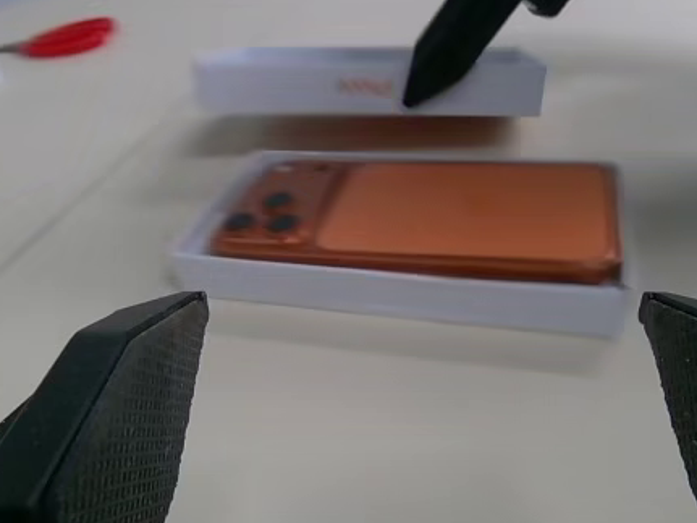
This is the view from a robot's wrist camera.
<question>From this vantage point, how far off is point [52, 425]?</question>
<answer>6.3 cm.</answer>
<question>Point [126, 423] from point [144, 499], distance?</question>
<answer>1.1 cm.</answer>
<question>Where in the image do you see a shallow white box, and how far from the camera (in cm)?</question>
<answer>[398, 295], 22.9 cm</answer>
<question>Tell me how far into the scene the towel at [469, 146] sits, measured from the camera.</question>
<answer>Not visible.</answer>
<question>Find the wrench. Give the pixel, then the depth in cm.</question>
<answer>Not visible.</answer>
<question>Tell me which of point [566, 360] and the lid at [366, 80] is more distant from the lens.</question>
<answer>The lid at [366, 80].</answer>
